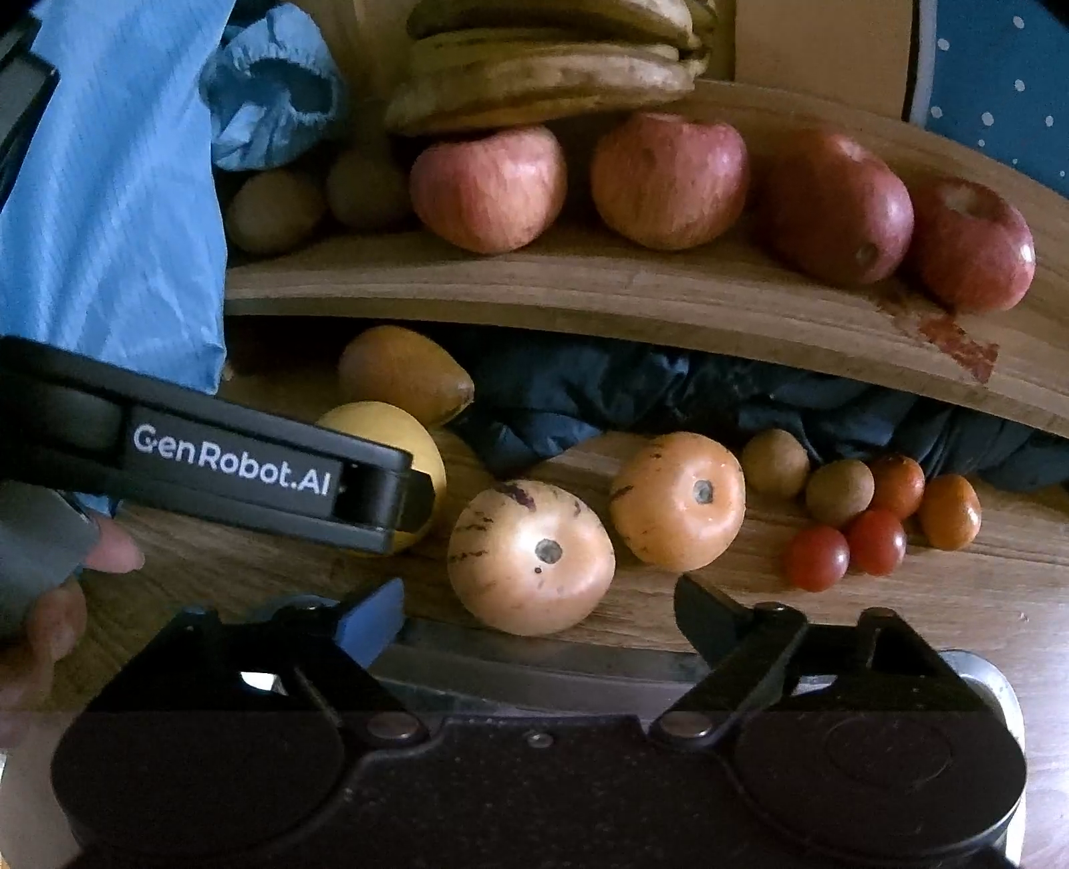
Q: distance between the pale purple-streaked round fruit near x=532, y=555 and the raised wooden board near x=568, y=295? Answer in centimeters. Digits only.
9.7
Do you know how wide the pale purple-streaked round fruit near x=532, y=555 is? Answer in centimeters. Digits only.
5.1
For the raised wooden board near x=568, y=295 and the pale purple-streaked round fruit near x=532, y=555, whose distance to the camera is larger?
raised wooden board
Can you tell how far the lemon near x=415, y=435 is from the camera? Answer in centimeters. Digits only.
17.5
